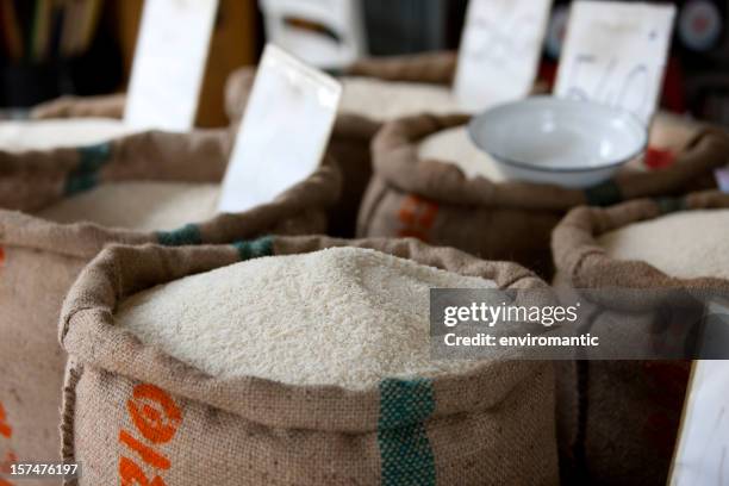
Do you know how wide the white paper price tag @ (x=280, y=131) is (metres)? 0.111m
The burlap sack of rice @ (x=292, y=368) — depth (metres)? 1.349m
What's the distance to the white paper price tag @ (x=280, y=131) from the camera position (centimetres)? 180.7cm
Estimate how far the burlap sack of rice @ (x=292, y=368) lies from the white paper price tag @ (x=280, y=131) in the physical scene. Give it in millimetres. 528mm
